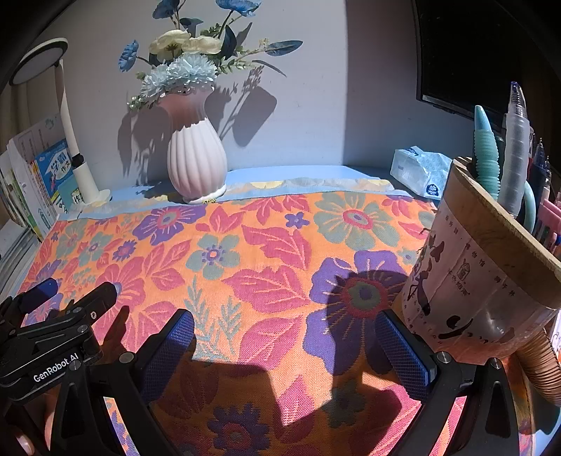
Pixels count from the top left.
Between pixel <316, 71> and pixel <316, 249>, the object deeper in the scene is pixel <316, 71>.
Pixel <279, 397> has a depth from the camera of 112 mm.
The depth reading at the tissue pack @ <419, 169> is 257 mm.
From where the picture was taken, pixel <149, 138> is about 357 mm away.
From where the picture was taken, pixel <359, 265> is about 191 mm away.
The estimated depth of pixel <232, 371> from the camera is 126 mm.
